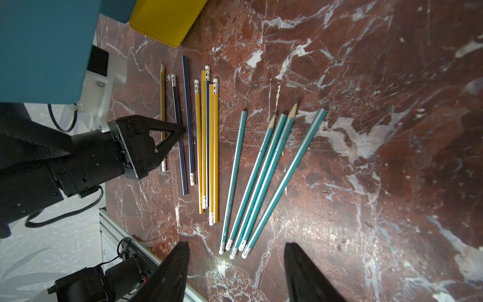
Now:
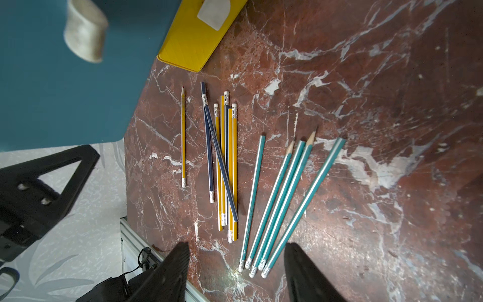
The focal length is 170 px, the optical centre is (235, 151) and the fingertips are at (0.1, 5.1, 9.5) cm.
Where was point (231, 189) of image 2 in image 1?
[212, 170]
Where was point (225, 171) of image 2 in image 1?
[206, 151]
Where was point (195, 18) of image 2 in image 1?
out of view
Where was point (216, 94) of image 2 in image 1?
[197, 70]
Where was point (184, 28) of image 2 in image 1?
out of view
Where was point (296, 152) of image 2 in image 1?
[278, 127]
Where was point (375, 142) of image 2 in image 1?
[356, 112]
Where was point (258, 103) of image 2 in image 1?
[240, 77]
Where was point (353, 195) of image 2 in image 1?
[333, 168]
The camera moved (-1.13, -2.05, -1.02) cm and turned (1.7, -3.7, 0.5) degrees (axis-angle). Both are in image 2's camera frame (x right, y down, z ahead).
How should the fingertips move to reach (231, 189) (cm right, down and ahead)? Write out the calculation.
Same point in image 1: (212, 170)
Lens distortion: small, but non-square pixels can throw off triangulation
Estimated depth ≈ 25.1 cm
Right of the camera ≈ -0.6 cm
Down from the camera ≈ 5.2 cm
Offset = (right, down, depth) − fingertips = (-0.6, 5.2, 25.1) − (0.1, 5.1, 9.5) = (-0.7, 0.1, 15.6) cm
Between the fingers? no
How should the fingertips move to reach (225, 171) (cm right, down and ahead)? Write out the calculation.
Same point in image 1: (206, 151)
Lens distortion: small, but non-square pixels can throw off triangulation
Estimated depth ≈ 25.5 cm
Right of the camera ≈ -1.5 cm
Down from the camera ≈ 2.7 cm
Offset = (right, down, depth) − fingertips = (-1.5, 2.7, 25.5) − (0.1, 5.1, 9.5) = (-1.6, -2.4, 16.0) cm
Between the fingers? no
